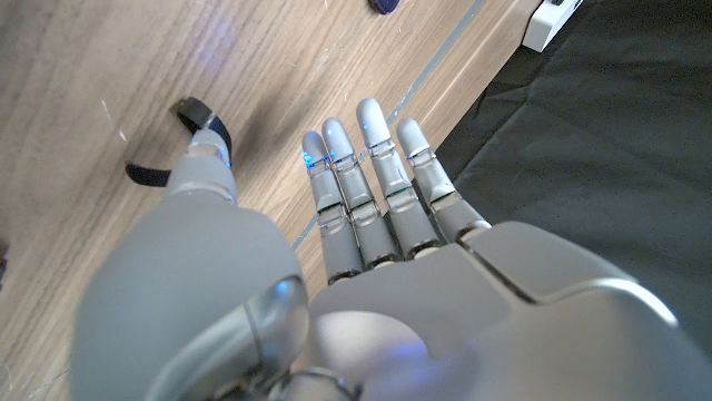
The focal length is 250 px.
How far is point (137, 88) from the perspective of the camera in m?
0.134

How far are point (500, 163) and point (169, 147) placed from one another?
0.584 m

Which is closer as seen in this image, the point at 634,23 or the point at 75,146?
the point at 75,146

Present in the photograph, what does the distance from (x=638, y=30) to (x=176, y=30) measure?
2.485 feet

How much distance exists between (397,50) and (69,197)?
28.9cm

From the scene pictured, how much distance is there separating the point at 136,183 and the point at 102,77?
6.2 cm

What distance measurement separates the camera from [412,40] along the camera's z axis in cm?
27.6

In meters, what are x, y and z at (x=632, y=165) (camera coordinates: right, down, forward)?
(0.496, -0.067, 0.436)

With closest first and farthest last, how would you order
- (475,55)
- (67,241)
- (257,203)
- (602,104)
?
(67,241) < (257,203) < (475,55) < (602,104)

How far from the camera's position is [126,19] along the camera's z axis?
0.116 m

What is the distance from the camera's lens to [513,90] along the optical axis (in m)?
0.551

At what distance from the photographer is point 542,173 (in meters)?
0.499

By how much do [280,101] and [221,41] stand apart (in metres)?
0.059

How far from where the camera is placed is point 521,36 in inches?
20.50

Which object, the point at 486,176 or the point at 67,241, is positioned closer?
the point at 67,241

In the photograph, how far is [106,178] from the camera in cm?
14.9

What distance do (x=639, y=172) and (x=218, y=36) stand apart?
647 mm

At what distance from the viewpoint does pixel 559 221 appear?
476 mm

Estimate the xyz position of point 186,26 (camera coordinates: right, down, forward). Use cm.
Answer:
(-8.8, -8.9, 13.3)

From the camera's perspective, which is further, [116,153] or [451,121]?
[451,121]

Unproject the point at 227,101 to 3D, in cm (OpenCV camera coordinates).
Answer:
(-8.6, -6.7, 17.3)

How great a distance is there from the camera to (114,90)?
0.128m

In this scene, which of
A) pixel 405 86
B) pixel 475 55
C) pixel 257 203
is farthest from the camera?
pixel 475 55
